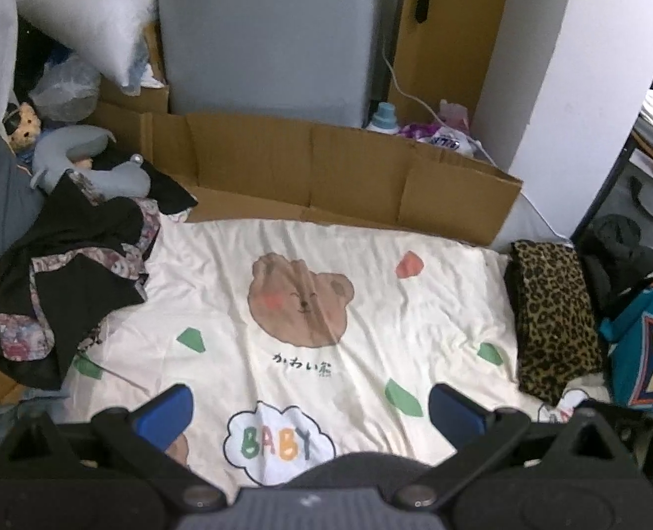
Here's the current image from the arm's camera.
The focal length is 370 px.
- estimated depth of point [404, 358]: 612 mm
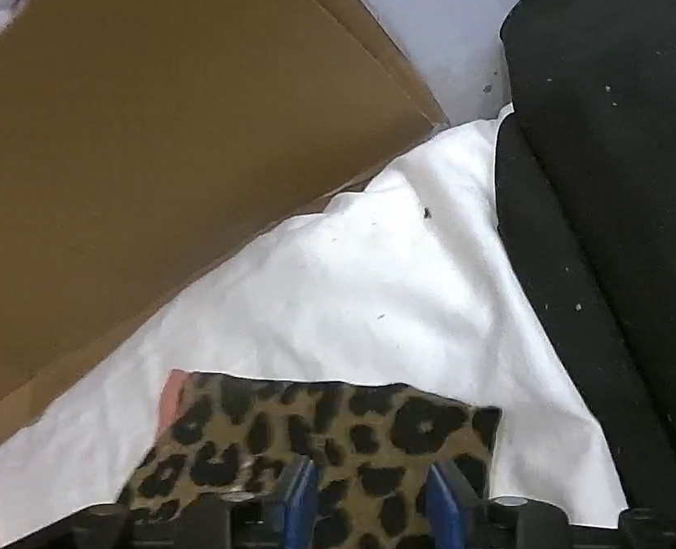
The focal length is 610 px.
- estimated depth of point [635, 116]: 193 mm
